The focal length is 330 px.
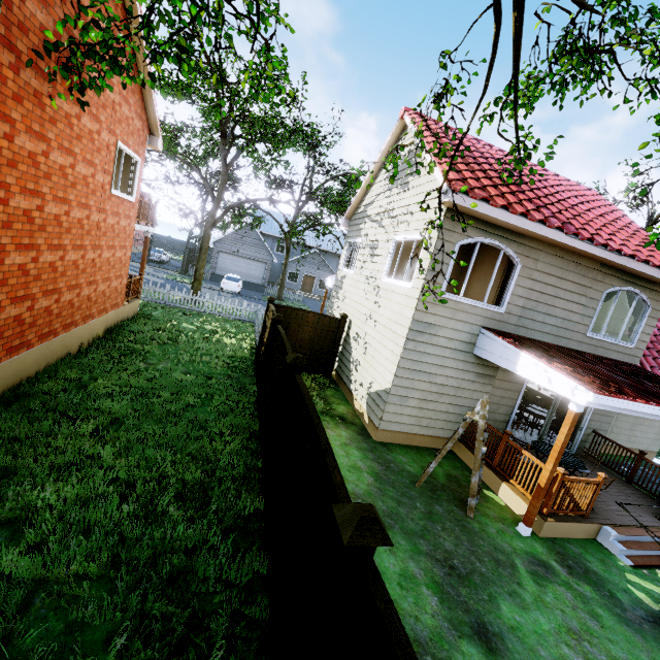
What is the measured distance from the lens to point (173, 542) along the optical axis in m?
4.36

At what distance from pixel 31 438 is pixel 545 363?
9579 mm

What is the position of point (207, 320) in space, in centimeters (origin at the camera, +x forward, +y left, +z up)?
(1675, 620, 50)

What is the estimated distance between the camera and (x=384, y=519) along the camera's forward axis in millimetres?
5930

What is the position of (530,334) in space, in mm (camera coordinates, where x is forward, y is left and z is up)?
(9070, -5513, -128)

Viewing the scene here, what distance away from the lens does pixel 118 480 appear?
5.22m

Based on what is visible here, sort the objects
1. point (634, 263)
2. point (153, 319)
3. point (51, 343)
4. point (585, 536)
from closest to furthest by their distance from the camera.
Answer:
point (585, 536), point (51, 343), point (634, 263), point (153, 319)

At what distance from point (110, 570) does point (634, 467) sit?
1250cm

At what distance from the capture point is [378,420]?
8.70 meters

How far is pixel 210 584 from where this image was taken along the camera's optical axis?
3955 mm

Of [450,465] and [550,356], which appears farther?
[450,465]

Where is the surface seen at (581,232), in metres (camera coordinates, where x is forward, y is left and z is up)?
(8.28, -6.30, 2.45)

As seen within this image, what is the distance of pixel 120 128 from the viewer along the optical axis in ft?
29.4

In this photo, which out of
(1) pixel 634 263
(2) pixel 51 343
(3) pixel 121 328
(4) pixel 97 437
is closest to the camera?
(4) pixel 97 437

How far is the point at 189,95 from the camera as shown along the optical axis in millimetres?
19344

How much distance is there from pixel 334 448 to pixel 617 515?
6562 millimetres

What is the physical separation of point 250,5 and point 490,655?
1001 cm

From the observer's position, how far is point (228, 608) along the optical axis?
3.68 metres

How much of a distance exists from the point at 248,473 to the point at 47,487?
2.86 meters

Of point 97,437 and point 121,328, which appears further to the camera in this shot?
point 121,328

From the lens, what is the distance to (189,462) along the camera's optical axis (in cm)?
583

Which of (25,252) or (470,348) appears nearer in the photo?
(25,252)

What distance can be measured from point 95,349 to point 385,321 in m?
8.44
